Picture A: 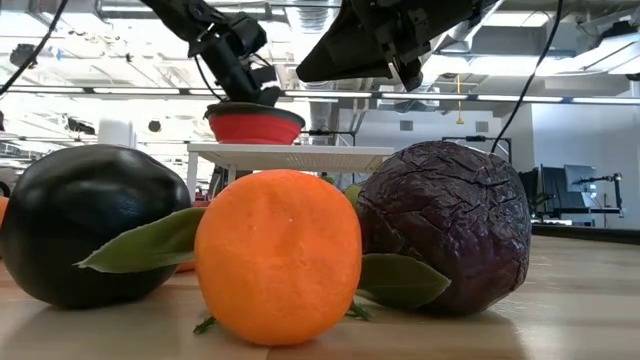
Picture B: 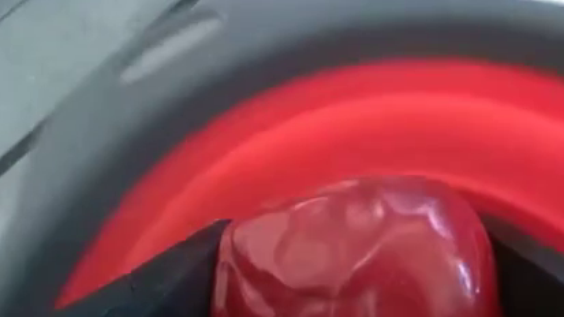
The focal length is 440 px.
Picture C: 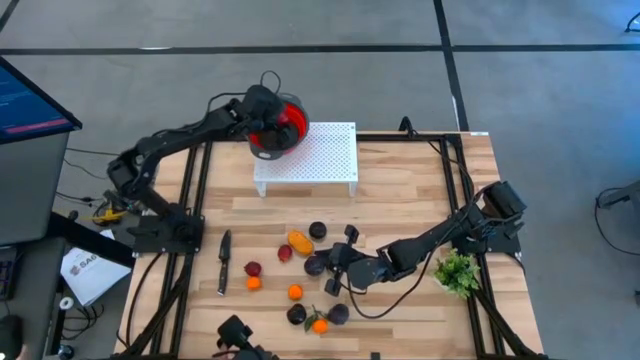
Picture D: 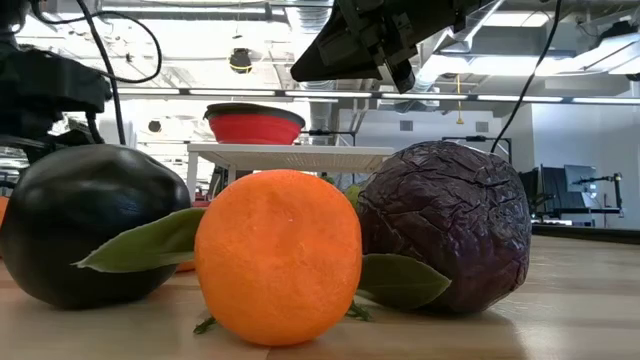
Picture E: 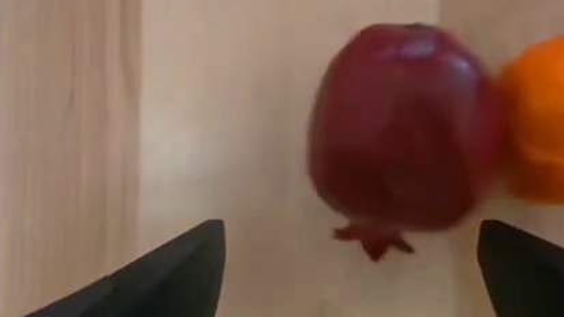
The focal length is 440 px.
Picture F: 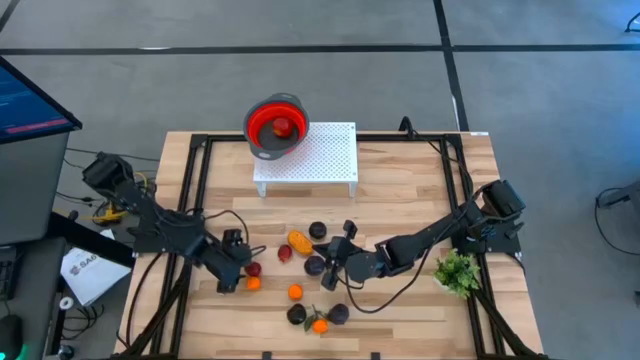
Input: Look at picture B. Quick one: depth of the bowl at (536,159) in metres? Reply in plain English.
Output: Approximately 0.108 m.
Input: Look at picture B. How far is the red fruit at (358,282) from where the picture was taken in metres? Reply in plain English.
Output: That's 0.075 m.
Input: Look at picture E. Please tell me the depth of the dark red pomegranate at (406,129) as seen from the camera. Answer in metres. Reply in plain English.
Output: Maybe 0.088 m.
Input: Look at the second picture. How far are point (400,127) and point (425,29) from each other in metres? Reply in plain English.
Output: Roughly 0.027 m.
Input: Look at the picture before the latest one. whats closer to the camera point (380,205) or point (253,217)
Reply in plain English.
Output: Point (380,205) sits closer.
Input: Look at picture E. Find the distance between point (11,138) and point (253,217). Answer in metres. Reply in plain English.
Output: They're about 0.077 m apart.
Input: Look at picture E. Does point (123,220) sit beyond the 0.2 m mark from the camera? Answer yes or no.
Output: No
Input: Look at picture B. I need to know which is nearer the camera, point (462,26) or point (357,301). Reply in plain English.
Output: I'd say point (357,301).
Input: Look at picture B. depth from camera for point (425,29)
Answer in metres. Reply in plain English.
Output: Its depth is about 0.111 m.
